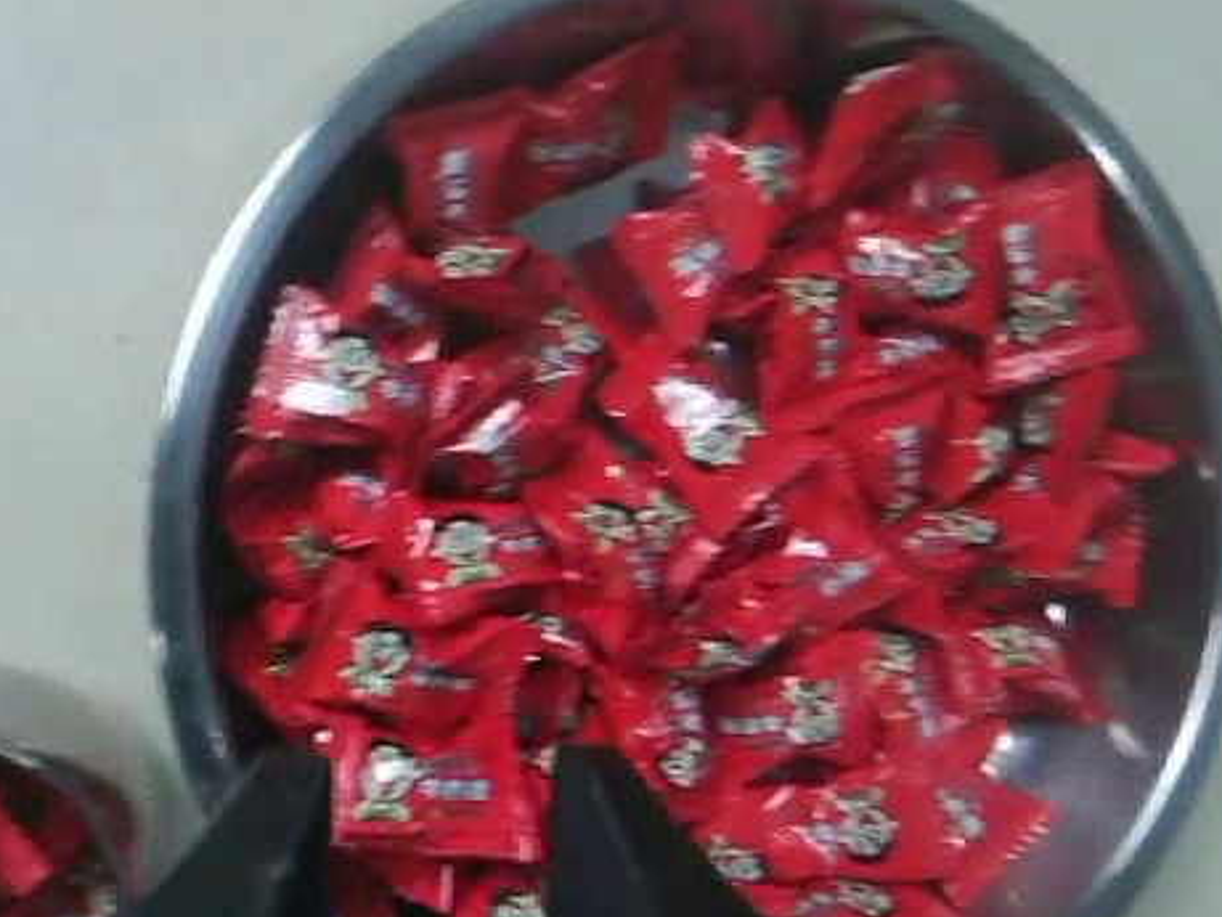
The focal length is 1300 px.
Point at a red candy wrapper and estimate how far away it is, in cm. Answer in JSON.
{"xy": [451, 149], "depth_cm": 26.0}
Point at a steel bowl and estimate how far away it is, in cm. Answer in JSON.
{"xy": [841, 14], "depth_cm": 27.3}
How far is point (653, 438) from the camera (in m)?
0.283
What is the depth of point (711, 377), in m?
0.286
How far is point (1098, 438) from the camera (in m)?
0.294
